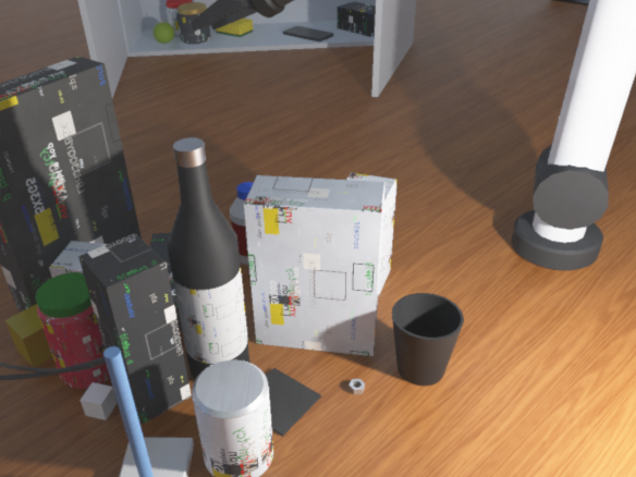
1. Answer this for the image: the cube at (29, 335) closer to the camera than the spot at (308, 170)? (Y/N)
Y
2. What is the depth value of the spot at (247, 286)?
894 millimeters
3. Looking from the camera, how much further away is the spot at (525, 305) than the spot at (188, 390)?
143 millimeters
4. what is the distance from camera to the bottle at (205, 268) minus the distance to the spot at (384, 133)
-665 millimeters
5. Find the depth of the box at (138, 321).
621 millimeters
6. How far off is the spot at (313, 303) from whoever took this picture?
745 millimeters
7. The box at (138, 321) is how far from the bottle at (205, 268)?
87 millimeters
